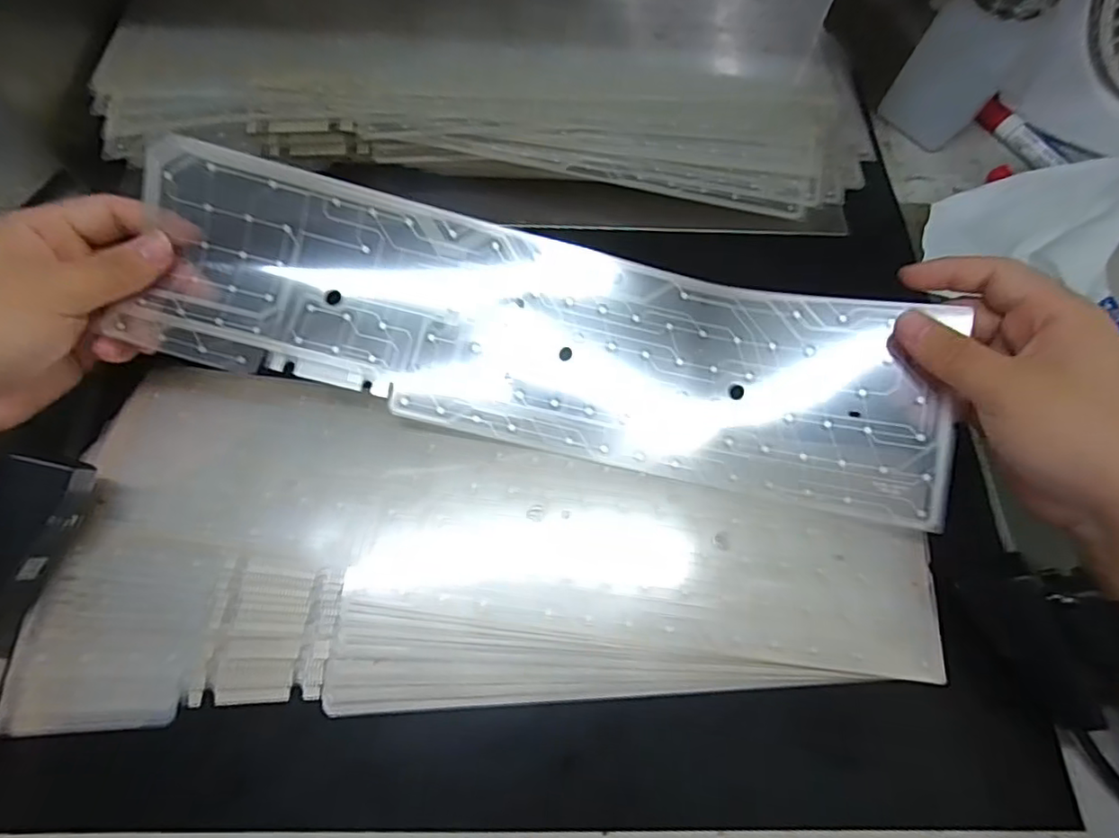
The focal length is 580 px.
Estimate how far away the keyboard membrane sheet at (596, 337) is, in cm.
29.6
